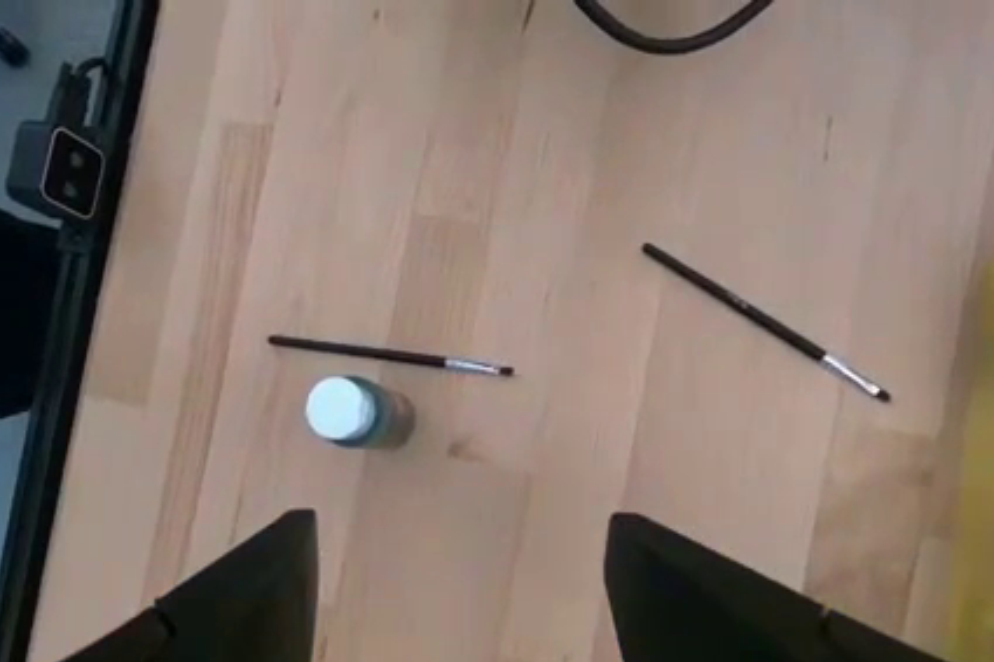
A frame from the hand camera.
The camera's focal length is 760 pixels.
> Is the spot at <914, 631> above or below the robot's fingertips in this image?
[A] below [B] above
A
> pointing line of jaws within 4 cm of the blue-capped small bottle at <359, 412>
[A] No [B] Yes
A
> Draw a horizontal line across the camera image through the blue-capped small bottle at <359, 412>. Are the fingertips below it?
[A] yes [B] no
A
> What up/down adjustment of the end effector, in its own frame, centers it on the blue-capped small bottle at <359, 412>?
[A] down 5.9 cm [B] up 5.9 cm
A
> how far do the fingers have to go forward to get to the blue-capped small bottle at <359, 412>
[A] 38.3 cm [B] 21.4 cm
B
